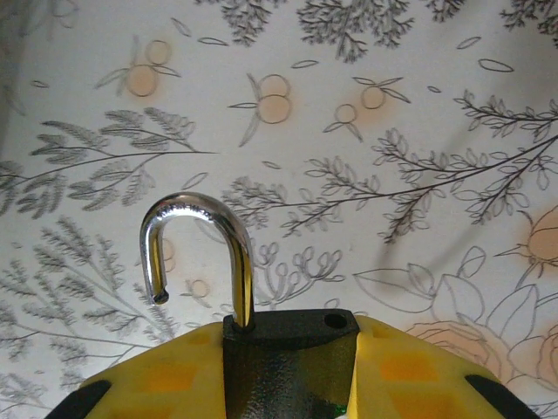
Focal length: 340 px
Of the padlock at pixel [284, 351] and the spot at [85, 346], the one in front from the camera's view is the padlock at pixel [284, 351].
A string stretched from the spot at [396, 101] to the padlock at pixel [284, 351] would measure 3.0 inches.
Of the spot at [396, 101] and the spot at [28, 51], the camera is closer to the spot at [396, 101].
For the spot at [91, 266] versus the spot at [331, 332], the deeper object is the spot at [91, 266].
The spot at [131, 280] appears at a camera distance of 5.3 inches.
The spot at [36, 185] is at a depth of 5.3 inches.
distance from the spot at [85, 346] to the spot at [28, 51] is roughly 4.7 inches
